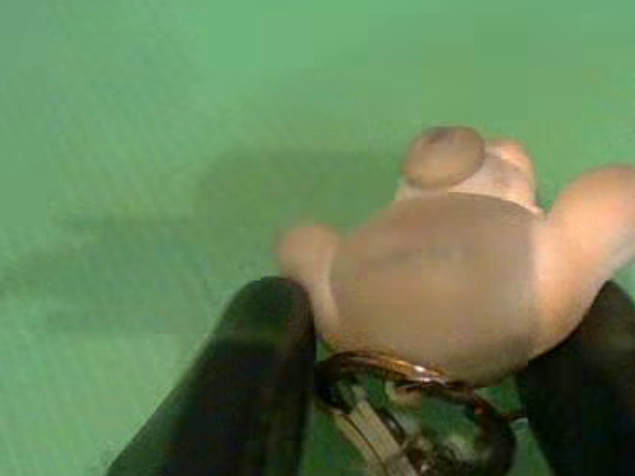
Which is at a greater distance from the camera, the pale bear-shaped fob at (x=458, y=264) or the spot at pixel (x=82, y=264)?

The spot at pixel (x=82, y=264).

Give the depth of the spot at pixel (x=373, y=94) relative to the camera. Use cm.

13.8cm.

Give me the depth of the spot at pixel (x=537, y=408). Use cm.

8.3cm.

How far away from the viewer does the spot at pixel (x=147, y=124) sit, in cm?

14.6cm.

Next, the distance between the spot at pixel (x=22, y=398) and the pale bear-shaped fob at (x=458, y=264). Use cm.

8.6cm.

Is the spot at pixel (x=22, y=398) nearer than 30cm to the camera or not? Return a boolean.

True

